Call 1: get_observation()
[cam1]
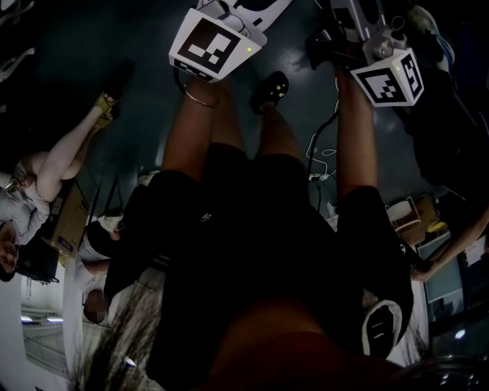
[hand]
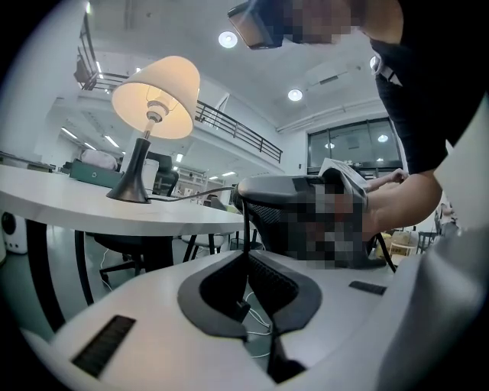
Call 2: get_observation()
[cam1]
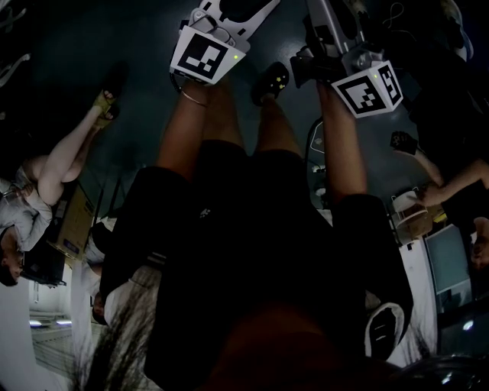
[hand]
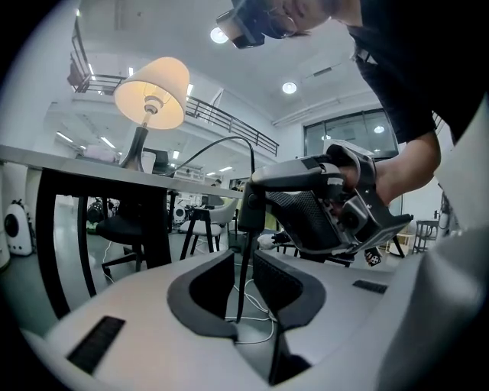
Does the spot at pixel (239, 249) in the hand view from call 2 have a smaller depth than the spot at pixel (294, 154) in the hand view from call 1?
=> Yes
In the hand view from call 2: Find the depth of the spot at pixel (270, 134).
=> ~4.76 metres
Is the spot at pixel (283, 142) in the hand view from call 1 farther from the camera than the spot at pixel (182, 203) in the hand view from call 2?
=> Yes
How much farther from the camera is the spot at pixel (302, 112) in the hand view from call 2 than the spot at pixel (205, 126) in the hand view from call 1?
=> 1.00 metres
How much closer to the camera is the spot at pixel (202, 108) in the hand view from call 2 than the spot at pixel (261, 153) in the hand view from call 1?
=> 1.09 metres
